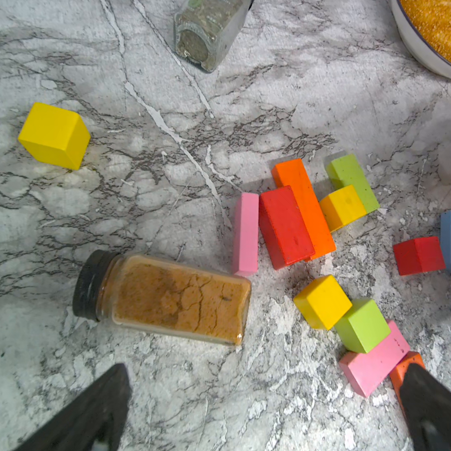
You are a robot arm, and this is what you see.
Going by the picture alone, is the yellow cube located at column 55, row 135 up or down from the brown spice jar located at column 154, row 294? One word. up
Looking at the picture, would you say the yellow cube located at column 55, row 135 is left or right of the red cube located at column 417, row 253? left
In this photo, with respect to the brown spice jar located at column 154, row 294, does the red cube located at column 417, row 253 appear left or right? right
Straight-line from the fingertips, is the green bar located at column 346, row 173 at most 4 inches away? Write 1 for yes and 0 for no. 0
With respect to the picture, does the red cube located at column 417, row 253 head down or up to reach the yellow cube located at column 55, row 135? up
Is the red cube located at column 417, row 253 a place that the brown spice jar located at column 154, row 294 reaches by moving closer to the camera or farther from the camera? farther
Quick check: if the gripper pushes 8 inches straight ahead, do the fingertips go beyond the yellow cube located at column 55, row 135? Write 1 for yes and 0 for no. 1
